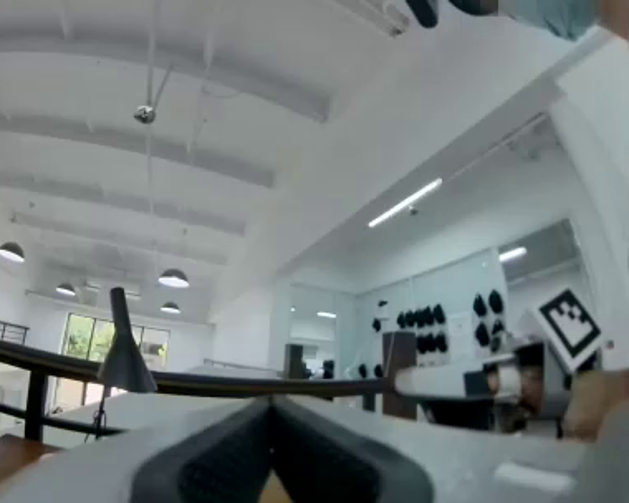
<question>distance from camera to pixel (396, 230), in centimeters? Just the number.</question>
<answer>435.8</answer>
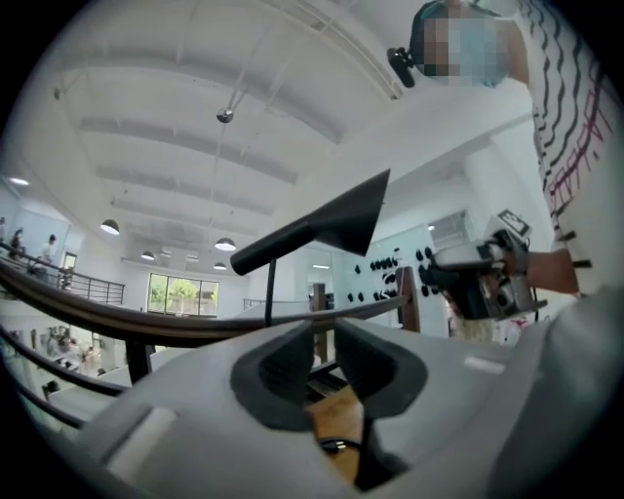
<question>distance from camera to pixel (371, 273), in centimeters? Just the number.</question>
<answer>381.8</answer>
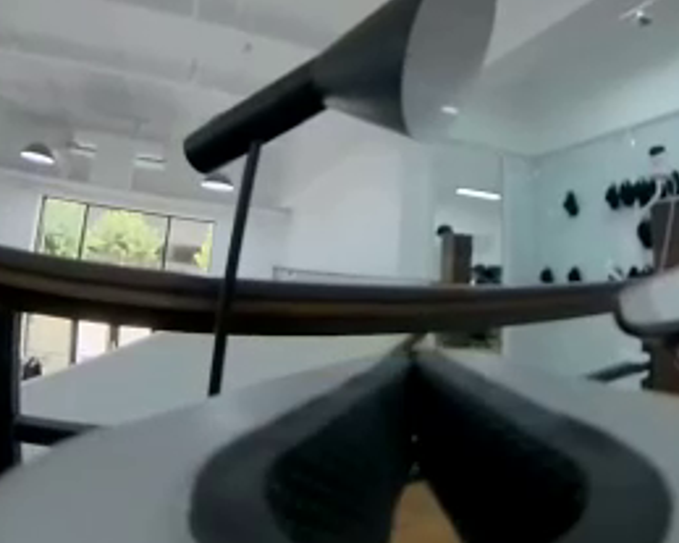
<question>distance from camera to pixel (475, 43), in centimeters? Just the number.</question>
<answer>28.6</answer>
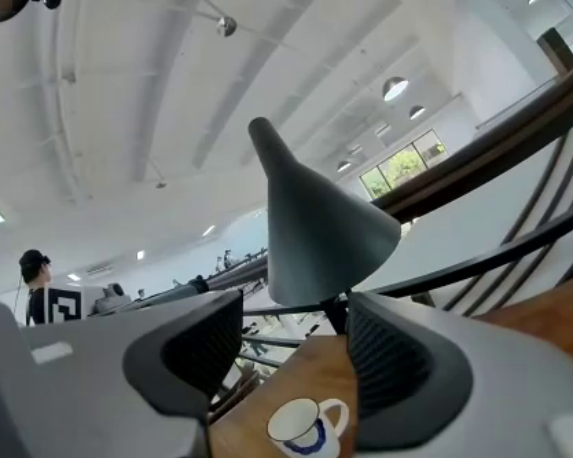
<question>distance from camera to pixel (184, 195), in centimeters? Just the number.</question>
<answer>558.3</answer>
